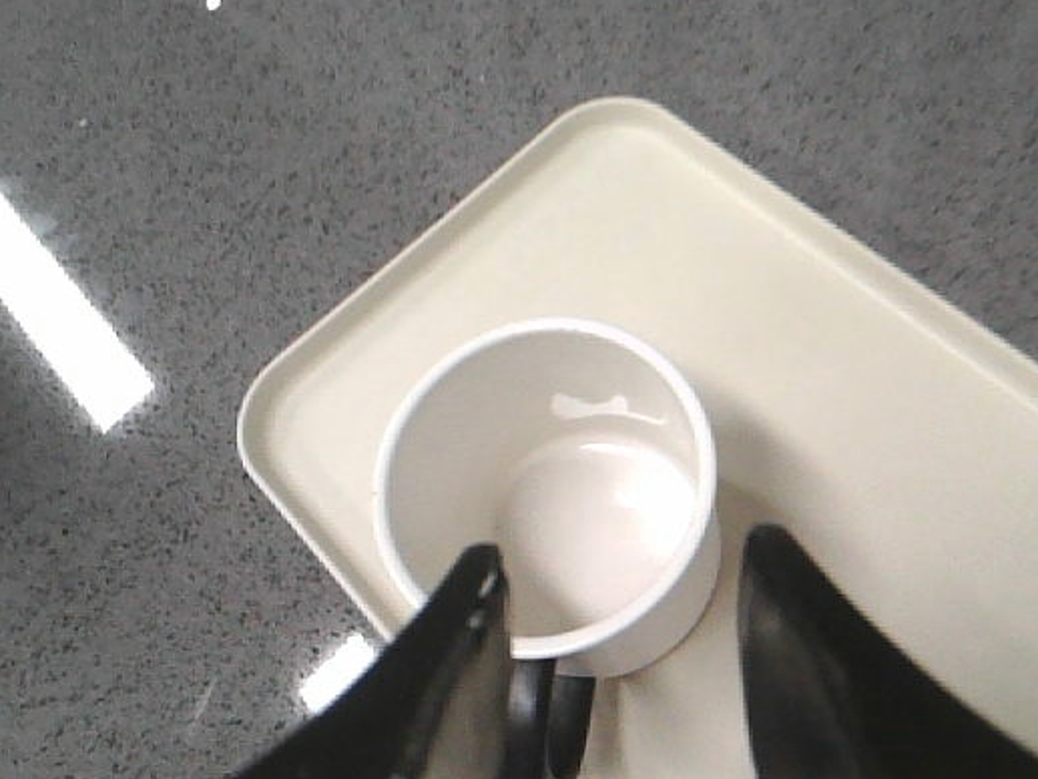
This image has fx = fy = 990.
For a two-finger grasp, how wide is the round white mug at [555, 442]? 9.1 cm.
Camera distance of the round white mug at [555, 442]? 34.5 cm.
